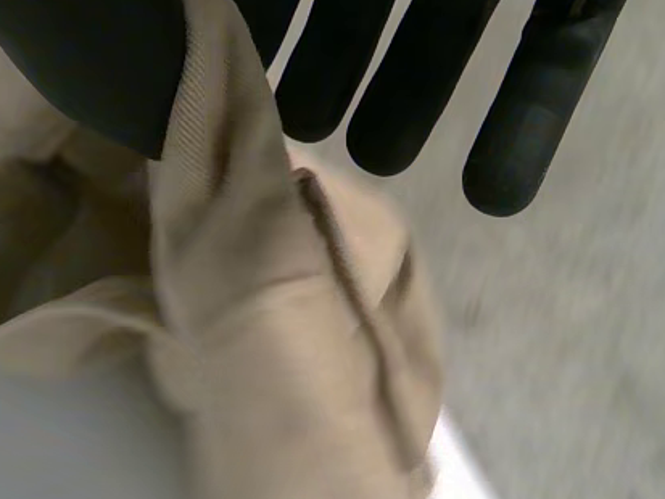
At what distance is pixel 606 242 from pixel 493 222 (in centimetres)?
9.7

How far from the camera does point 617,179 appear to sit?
0.56 m

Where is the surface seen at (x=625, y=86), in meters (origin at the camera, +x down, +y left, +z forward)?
(-0.142, -0.254, 0.551)

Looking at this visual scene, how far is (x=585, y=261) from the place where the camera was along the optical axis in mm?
573

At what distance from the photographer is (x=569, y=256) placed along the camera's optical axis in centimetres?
57.8

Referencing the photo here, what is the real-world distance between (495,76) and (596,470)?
0.36m

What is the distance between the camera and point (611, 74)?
0.56m

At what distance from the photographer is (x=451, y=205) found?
617mm

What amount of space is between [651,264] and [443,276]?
17.9 cm

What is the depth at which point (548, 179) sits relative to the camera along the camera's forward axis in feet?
1.90

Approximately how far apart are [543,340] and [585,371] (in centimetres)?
4.2

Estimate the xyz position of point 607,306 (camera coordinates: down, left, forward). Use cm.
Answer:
(4.9, -23.9, 56.8)

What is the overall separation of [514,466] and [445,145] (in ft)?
1.00

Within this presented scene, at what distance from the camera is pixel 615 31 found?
55.1cm

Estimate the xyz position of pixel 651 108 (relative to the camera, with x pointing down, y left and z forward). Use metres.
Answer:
(-0.121, -0.272, 0.543)

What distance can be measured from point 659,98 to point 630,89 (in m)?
0.02

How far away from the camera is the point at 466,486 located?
23.21 inches

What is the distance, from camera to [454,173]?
2.011 feet
